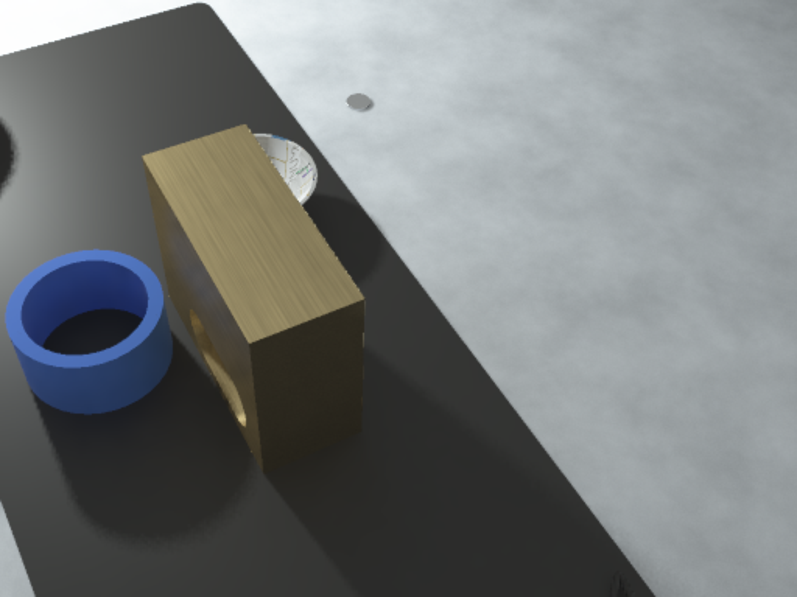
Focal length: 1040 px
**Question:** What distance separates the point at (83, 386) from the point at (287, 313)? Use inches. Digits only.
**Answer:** 6.4

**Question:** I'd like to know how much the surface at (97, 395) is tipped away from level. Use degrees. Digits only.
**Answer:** 90

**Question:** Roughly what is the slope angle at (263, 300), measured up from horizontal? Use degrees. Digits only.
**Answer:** 0

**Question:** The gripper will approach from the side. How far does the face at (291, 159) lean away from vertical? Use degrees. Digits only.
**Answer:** 38

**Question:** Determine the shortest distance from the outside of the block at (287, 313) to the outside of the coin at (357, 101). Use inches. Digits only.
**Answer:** 7.2

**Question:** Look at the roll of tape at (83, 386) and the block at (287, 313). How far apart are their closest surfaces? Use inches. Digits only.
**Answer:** 0.4

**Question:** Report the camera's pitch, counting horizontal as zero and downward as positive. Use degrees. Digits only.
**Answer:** 50

